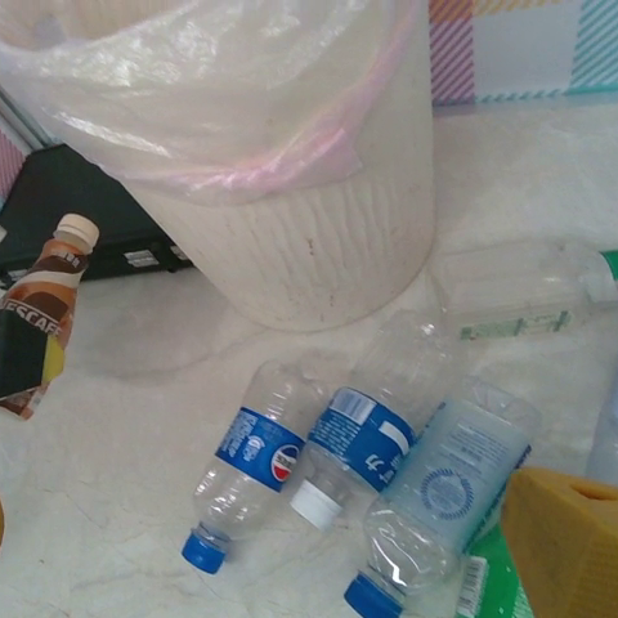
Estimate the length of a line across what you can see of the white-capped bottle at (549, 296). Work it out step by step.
Actual span ≈ 6.7 cm
Edge pixels: (543, 241), (553, 331)
Apparent span = √((553 - 543)² + (331 - 241)²) = 91 px
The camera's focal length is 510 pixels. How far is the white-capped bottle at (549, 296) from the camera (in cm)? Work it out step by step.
Depth = focal length · actual span / apparent span = 510 · 6.7 / 91 = 37.5 cm
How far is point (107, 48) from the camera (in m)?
0.216
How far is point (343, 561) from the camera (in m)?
0.347
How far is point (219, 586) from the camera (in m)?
0.369
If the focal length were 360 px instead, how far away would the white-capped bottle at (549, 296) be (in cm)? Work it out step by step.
Depth = focal length · actual span / apparent span = 360 · 6.7 / 91 = 26.5 cm
